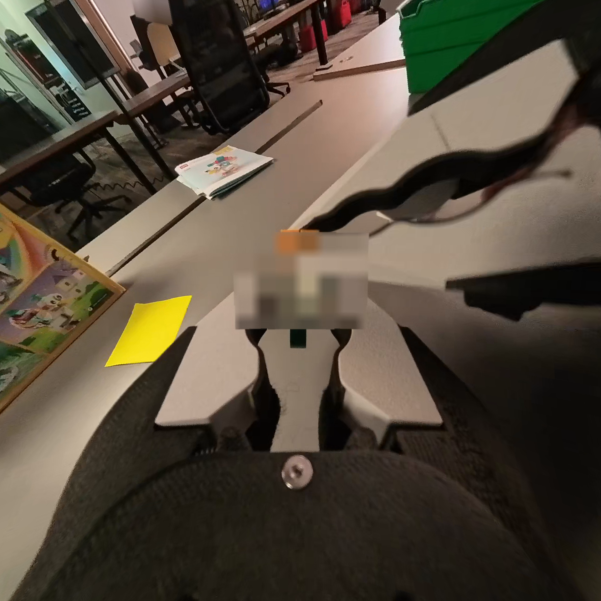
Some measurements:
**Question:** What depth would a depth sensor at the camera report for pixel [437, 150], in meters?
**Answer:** It's about 0.083 meters away.

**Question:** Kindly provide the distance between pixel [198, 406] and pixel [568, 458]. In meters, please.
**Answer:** 0.166 meters or so.

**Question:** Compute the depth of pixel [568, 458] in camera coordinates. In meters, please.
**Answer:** Pixel [568, 458] sits about 0.117 meters away.

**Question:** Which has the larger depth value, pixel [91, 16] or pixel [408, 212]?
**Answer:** Pixel [91, 16], by depth.

